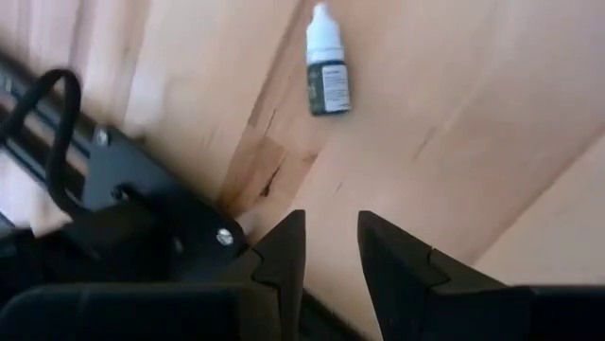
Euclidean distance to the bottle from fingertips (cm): 8.2
